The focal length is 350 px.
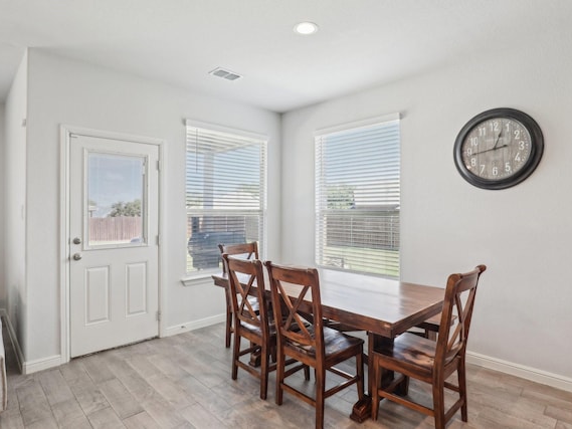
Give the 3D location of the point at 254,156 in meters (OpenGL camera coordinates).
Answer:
(-0.40, 0.76, -4.55)

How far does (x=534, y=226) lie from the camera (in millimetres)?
2700

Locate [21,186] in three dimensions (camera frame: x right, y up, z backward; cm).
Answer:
(-229, 24, -308)

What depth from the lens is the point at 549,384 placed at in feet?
8.50

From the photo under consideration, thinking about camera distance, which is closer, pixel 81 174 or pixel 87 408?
pixel 87 408

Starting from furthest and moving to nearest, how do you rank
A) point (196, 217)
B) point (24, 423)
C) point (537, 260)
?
point (196, 217) → point (537, 260) → point (24, 423)

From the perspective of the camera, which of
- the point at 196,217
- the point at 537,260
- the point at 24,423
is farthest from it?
the point at 196,217

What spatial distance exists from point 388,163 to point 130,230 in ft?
8.84

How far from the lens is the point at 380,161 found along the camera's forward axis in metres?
3.72

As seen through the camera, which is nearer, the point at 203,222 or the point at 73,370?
the point at 73,370

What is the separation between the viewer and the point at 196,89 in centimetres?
384

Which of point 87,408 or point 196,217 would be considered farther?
point 196,217

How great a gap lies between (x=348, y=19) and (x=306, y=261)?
9.26ft

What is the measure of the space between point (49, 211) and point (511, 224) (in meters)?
3.81

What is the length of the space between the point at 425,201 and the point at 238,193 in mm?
2197

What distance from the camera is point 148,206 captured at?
355cm

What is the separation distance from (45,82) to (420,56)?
10.3 feet

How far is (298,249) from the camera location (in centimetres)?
456

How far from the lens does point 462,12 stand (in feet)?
7.63

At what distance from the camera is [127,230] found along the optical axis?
3.43 m

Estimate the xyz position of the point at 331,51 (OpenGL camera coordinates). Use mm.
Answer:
(379, 1361, -2926)

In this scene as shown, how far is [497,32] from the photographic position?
257 cm

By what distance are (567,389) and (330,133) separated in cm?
317
